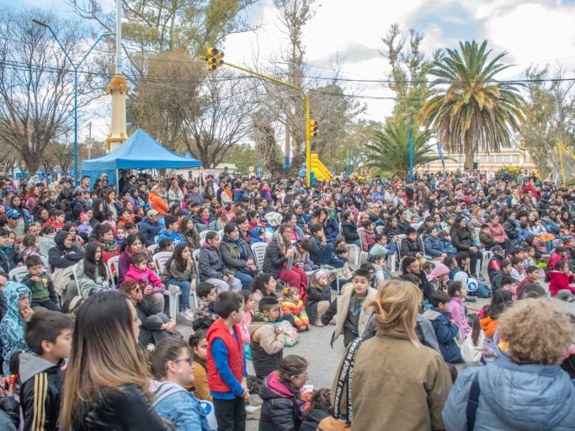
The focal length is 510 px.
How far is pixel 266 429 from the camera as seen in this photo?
409 cm

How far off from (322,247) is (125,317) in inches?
343

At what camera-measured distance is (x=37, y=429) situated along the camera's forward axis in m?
2.57

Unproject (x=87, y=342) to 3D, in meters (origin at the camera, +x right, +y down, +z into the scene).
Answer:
(-0.86, 0.54, 2.16)

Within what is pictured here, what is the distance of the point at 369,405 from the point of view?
8.31 feet

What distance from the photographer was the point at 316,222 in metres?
12.4

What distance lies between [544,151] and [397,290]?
43527 millimetres

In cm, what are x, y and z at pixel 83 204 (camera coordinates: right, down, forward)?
(-509, -28, 1257)

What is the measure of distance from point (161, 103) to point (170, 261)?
23.3 m

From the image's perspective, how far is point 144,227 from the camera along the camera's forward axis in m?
10.6

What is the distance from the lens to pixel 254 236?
434 inches

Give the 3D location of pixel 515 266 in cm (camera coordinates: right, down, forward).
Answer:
(433, 97, 971)

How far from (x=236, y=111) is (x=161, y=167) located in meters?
14.8

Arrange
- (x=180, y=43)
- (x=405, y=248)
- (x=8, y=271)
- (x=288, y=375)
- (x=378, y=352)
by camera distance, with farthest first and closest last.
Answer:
(x=180, y=43)
(x=405, y=248)
(x=8, y=271)
(x=288, y=375)
(x=378, y=352)

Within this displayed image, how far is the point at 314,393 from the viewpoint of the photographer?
406 cm

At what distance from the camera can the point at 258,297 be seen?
6.76 meters

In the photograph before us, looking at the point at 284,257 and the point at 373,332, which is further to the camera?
the point at 284,257

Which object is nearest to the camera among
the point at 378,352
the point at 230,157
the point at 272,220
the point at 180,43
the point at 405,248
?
the point at 378,352

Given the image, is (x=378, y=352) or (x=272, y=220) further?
(x=272, y=220)

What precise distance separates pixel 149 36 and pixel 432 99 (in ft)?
60.3

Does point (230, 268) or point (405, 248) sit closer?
point (230, 268)

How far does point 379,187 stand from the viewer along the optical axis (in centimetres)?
2087

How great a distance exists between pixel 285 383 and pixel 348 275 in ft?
18.7
